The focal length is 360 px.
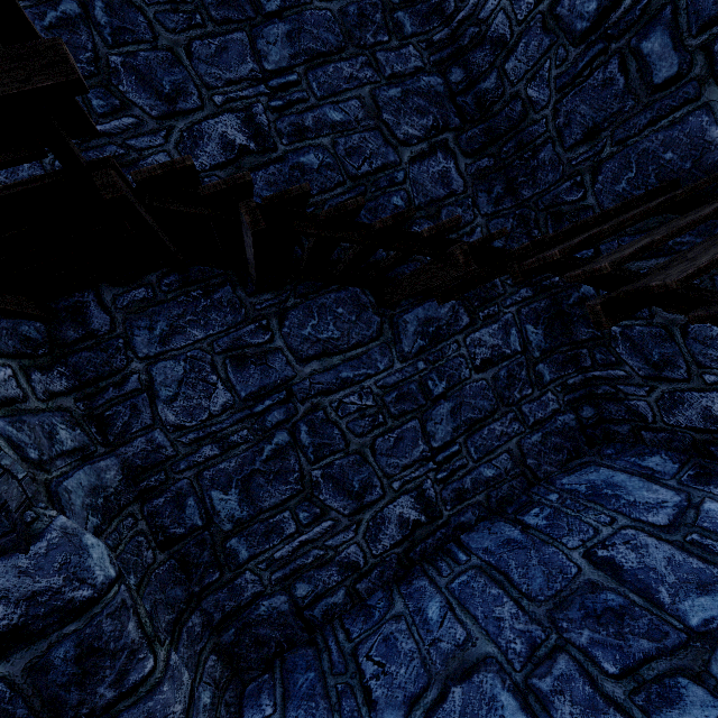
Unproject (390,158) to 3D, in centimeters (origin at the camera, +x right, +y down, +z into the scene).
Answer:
(41, -259, 465)

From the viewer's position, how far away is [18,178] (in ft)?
11.9

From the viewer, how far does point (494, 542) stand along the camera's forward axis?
4520mm

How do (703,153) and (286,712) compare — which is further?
(286,712)

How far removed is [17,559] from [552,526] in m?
5.03

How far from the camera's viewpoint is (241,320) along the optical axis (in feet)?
13.7

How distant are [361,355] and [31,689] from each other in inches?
149

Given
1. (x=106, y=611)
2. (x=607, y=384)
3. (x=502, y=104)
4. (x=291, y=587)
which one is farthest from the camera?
(x=607, y=384)

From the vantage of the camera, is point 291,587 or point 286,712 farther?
point 291,587

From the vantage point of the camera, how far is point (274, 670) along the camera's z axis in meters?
4.12

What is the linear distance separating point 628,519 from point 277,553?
13.1 feet

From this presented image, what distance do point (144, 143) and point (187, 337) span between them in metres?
2.16

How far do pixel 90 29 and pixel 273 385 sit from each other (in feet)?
13.9

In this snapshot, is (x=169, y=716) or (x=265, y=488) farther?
(x=265, y=488)

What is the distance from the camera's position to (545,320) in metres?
5.21

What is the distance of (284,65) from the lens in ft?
14.1

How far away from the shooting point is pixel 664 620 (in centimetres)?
293

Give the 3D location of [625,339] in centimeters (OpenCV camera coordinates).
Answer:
(339, -25, 457)

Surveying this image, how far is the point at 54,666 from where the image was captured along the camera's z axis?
2.33 m

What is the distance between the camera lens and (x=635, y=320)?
171 inches

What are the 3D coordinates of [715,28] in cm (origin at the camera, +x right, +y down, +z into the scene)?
(275, -255, 278)

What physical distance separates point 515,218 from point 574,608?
4620mm

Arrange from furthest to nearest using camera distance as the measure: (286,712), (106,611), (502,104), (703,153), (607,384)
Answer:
(607,384)
(502,104)
(286,712)
(703,153)
(106,611)
